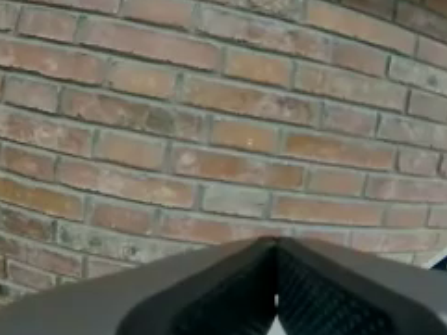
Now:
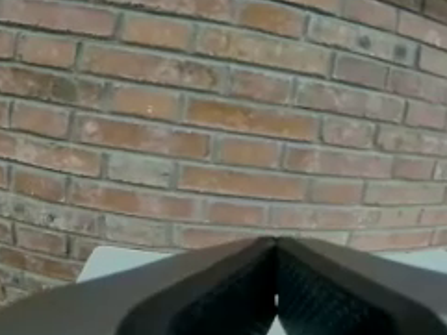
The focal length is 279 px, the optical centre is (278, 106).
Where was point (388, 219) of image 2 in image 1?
[445, 239]
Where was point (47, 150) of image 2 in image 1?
[136, 182]
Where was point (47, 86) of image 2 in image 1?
[141, 115]
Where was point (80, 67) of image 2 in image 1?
[180, 98]
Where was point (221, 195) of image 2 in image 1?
[309, 223]
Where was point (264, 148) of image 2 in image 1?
[350, 178]
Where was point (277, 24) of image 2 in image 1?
[364, 64]
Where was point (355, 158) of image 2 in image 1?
[422, 185]
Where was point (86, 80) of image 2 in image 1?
[185, 111]
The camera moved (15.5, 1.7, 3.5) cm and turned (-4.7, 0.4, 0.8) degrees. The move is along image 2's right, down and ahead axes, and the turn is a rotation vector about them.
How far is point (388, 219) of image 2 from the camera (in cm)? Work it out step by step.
Match in image 1: (445, 239)
Lens distortion: too large to triangulate
Depth ≈ 56.3 cm
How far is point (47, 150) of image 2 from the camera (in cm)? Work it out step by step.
Match in image 1: (136, 182)
Lens distortion: too large to triangulate
Depth ≈ 38.9 cm
